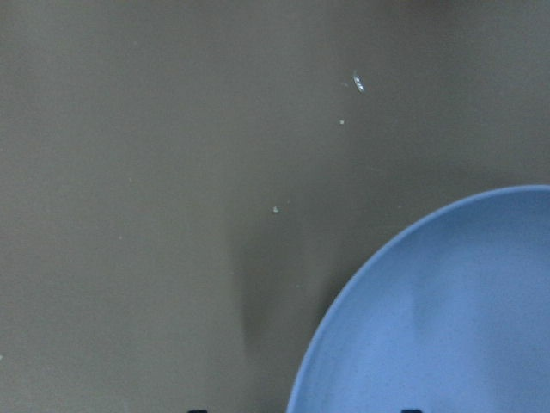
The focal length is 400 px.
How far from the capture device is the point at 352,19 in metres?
0.19

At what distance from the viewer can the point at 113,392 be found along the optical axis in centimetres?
17.5

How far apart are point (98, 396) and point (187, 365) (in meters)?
0.04

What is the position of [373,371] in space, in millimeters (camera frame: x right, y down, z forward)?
(45, 75, 186)

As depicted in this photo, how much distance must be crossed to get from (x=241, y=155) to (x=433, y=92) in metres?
0.10

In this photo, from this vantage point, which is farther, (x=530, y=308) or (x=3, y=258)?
(x=530, y=308)

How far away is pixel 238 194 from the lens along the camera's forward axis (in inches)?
7.24

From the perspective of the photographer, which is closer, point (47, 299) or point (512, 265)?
point (47, 299)

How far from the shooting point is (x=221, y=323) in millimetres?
182

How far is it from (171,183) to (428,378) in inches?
5.93

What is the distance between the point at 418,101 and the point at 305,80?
0.06 metres

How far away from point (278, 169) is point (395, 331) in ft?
0.31

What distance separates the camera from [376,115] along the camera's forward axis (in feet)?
0.63

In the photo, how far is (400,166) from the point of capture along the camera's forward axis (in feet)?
0.64

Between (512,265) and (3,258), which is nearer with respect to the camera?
(3,258)

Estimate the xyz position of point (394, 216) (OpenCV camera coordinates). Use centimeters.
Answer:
(5.7, 0.4, 19.3)

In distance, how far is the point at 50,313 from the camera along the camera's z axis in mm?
173

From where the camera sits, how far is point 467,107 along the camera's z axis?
0.20 meters

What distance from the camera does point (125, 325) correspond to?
0.18m

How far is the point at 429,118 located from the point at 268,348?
13.5cm

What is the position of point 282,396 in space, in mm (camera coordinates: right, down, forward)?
(3, 86, 184)
